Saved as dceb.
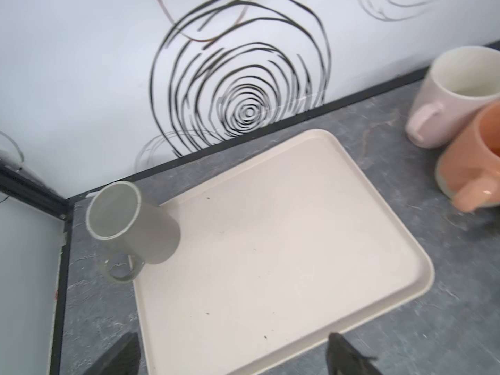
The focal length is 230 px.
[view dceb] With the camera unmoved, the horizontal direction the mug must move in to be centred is left.
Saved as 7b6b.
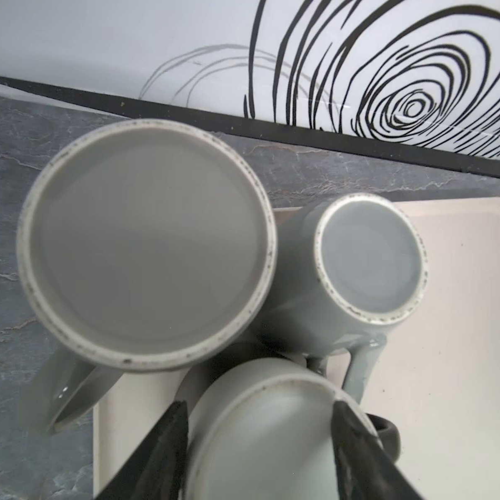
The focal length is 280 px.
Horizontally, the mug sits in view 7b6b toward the left.
